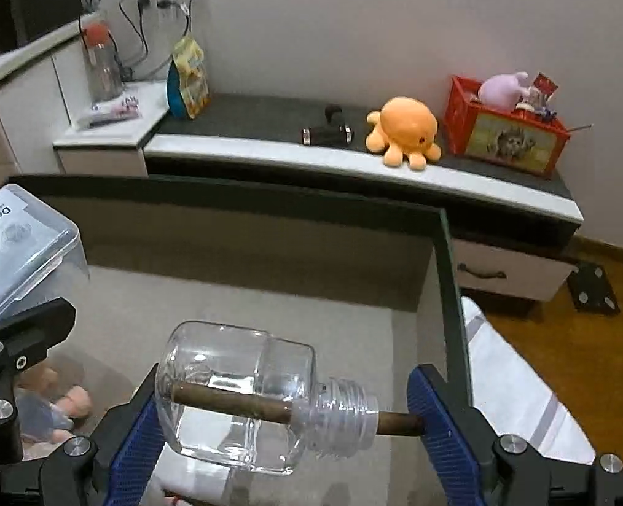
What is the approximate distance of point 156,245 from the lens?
212 millimetres

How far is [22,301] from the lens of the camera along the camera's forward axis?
0.104m

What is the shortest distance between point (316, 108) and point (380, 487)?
1.053 meters

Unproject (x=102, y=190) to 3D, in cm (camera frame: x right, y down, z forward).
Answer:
(-12.2, -3.8, 19.8)

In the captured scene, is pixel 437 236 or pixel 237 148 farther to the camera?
pixel 237 148

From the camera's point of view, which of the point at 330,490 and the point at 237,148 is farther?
the point at 237,148

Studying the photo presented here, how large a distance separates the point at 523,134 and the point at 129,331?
1012mm

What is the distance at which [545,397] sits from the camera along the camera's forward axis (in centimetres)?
17.2

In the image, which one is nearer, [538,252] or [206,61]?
[538,252]

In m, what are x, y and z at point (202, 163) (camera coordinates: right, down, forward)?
(-0.262, -0.221, 0.878)

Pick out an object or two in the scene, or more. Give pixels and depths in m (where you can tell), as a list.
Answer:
- low table [287,155]: 0.861 m
- orange plush octopus [408,131]: 0.835 m
- transparent squarish bottle [250,395]
- dark-rimmed grey open storage box [447,285]: 0.163 m

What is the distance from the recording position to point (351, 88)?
1067 mm

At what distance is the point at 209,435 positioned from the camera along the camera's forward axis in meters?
0.087

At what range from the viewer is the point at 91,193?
0.652ft

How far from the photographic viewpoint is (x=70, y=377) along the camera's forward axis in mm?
160

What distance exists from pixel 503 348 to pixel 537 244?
0.885 m

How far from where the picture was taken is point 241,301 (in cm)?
20.4

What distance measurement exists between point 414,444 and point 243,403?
102 mm
